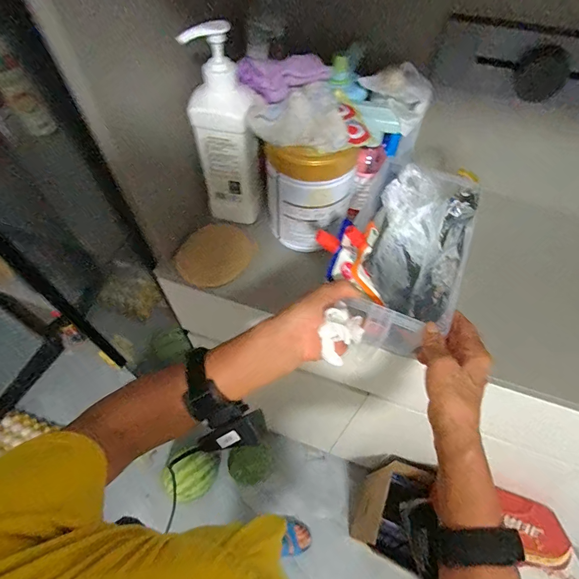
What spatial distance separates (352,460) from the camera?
121.6cm

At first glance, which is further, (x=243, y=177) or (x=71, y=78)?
(x=243, y=177)

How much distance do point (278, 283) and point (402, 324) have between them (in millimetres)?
229

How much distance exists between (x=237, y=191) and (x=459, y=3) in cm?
39.8

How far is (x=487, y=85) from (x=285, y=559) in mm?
1357

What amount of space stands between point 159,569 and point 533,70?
29.26 inches

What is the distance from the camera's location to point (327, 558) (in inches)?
45.83

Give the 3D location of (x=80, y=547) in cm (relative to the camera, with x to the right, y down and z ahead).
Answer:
(-14.0, 17.2, 24.0)

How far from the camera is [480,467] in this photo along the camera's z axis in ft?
1.018

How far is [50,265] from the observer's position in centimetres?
54.2

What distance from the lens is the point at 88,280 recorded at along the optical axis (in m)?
0.597

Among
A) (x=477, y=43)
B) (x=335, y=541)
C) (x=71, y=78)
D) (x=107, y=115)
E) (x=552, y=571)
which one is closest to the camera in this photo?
(x=71, y=78)

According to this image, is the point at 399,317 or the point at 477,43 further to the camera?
the point at 477,43

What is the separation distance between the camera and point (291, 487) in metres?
1.230

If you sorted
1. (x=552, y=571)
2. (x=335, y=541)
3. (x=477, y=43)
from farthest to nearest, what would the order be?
1. (x=335, y=541)
2. (x=552, y=571)
3. (x=477, y=43)

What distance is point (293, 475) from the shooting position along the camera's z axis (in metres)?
1.231

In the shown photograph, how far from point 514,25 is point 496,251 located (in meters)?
0.382

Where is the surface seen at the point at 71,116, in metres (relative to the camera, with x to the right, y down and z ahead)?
(-0.235, -0.187, 0.386)

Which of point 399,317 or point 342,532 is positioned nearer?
point 399,317

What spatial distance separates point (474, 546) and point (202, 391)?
0.888ft

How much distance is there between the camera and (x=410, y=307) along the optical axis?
468 millimetres

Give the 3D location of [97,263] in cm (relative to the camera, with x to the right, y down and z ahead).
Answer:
(-31.4, -4.3, 58.7)

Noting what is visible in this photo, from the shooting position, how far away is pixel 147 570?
24.5 centimetres
